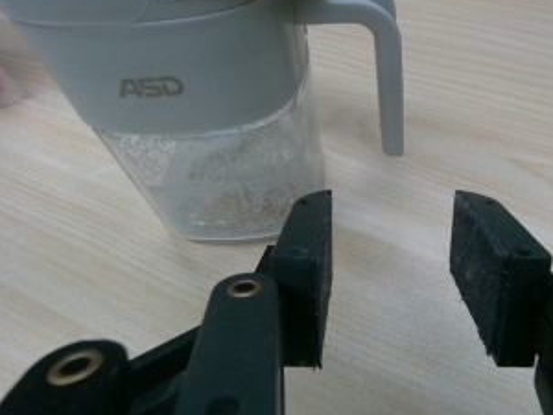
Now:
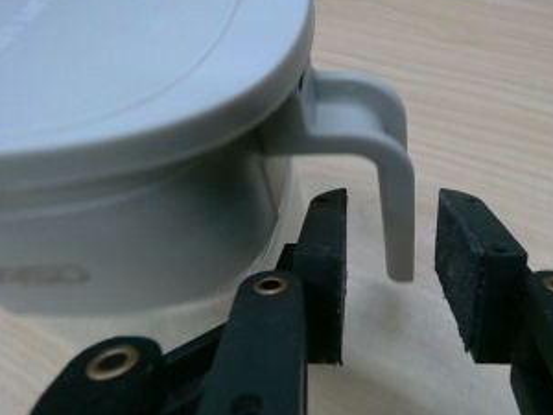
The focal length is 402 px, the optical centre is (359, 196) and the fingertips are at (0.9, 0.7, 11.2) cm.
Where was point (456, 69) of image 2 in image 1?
[441, 14]
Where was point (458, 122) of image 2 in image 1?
[442, 56]
